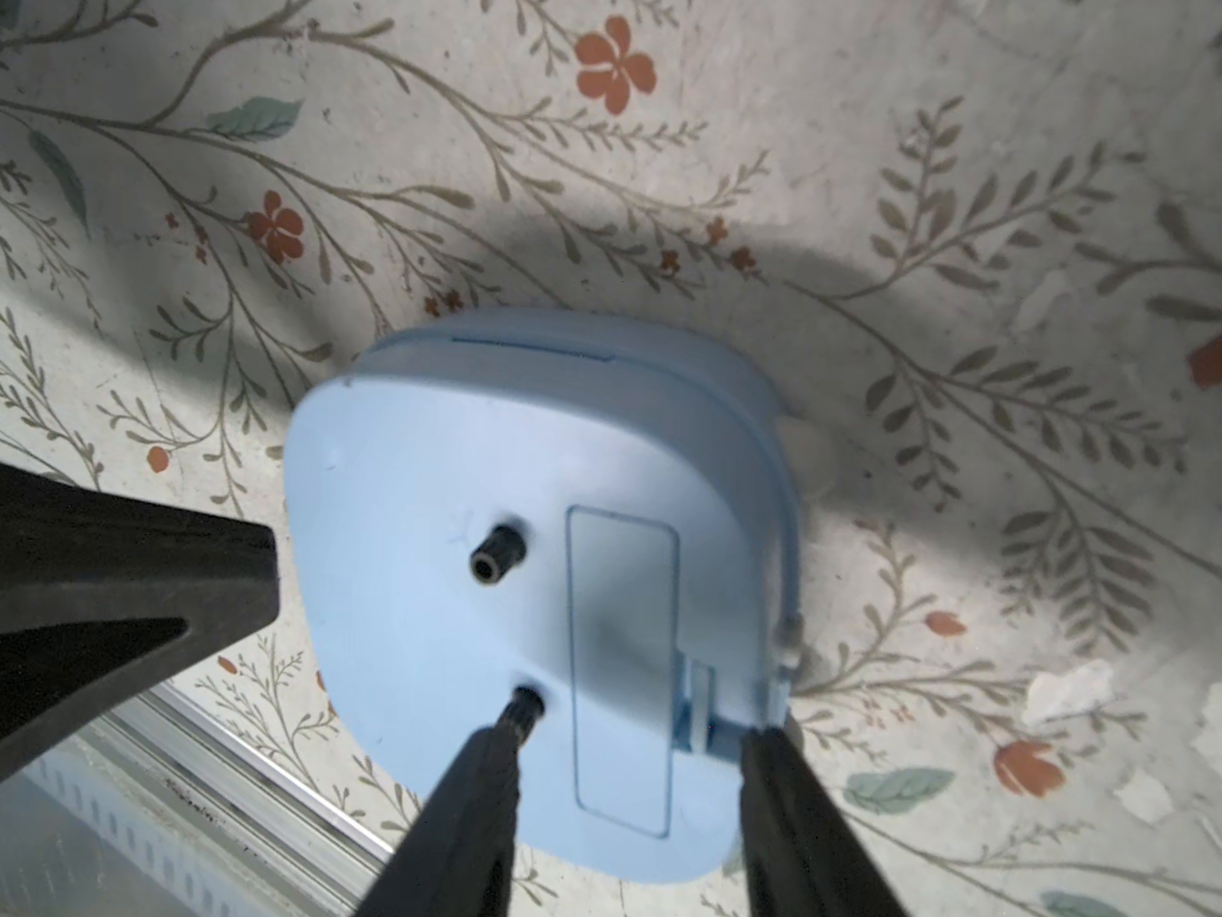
Question: How far should the jaws open to grab the flat rectangular cover panel? Round it. Say it as you would aloud.
Answer: two centimetres

Question: From where this photo was taken, how far away is the flat rectangular cover panel? Round it. Say it as you would aloud.
Answer: eleven centimetres

